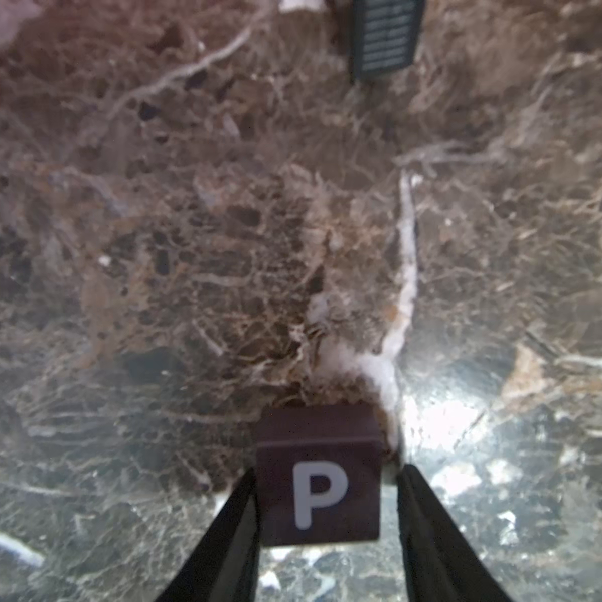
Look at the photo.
Camera distance of the block at column 319, row 446?
[A] 0.08m
[B] 0.16m
Answer:
[A] 0.08m
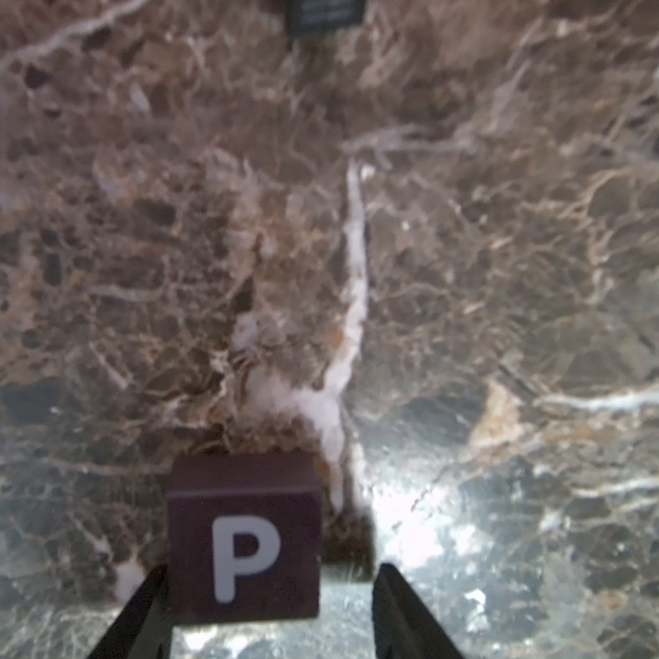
Camera distance of the block at column 243, row 500?
[A] 0.08m
[B] 0.04m
Answer:
[A] 0.08m
